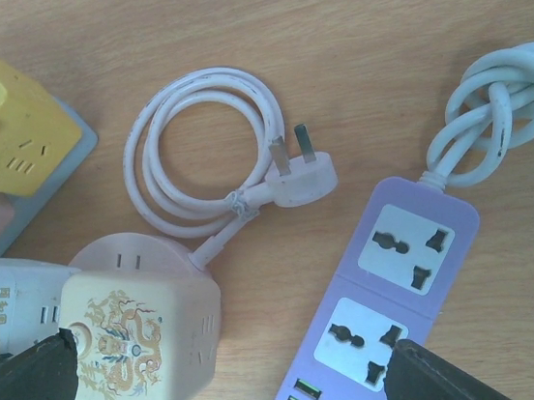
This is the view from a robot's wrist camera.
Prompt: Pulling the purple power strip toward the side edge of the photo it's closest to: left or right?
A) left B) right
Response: B)

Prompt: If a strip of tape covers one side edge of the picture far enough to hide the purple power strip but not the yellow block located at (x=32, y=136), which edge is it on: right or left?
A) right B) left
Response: A)

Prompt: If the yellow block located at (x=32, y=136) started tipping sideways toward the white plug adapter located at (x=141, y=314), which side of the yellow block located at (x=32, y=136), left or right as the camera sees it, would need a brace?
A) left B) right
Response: B)

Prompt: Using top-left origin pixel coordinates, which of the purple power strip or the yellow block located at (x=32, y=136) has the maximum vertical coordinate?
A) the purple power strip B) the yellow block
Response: A)

